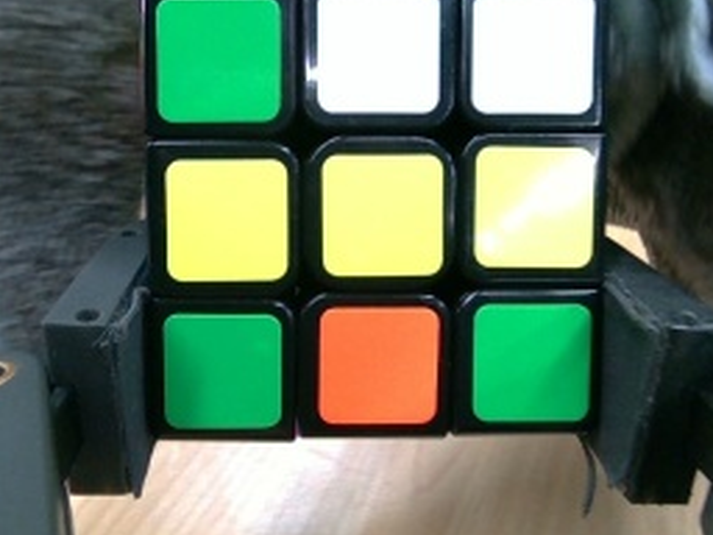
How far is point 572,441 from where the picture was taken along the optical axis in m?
0.224

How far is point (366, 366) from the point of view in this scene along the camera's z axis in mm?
87

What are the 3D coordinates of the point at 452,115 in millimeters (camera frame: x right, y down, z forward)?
(13, -21, 84)

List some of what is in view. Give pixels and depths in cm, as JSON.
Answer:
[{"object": "cube", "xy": [377, 207], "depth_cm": 8.4}]

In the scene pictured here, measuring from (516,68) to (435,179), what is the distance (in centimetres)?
1.8

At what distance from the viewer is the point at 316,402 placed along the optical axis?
0.088m

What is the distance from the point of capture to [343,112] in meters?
0.082

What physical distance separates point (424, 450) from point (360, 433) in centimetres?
13.7

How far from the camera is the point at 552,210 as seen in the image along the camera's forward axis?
86 millimetres

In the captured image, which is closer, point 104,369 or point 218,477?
point 104,369

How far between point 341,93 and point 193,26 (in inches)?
0.85

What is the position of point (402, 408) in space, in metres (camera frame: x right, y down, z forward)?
(0.006, 0.020, 0.089)

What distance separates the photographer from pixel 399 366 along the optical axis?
0.288 ft

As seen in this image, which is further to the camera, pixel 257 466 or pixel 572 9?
pixel 257 466

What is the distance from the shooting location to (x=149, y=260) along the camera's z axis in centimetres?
8.3

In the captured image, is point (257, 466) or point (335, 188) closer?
point (335, 188)

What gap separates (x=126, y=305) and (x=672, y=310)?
0.071 metres

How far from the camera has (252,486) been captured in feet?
0.667
